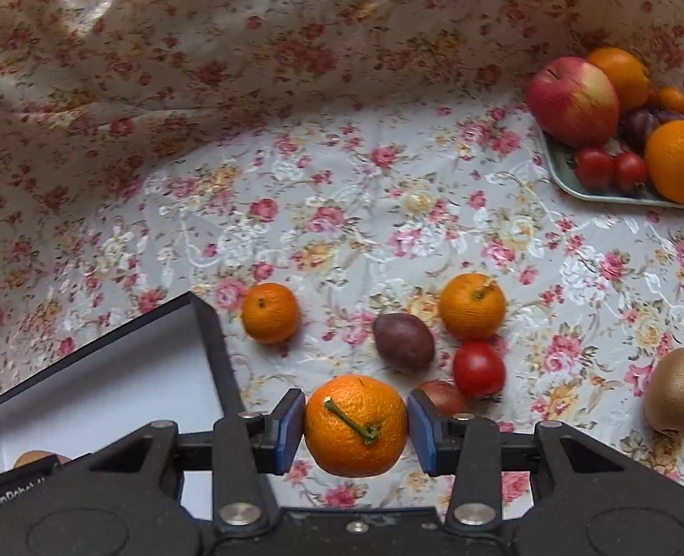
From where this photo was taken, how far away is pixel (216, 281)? 0.310 m
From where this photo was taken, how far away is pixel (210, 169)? 0.363 m
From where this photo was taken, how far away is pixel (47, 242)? 0.371 m
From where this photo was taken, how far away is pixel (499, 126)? 0.317 m
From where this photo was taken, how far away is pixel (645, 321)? 0.226 m
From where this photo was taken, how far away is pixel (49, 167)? 0.346 m
